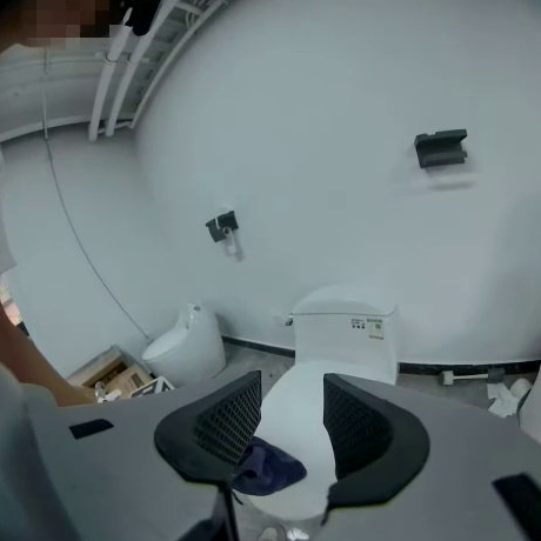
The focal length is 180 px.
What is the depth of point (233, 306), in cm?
140.4
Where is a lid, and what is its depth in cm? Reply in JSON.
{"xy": [339, 298], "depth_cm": 57.5}
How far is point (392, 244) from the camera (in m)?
0.650
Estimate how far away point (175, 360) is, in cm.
108.1
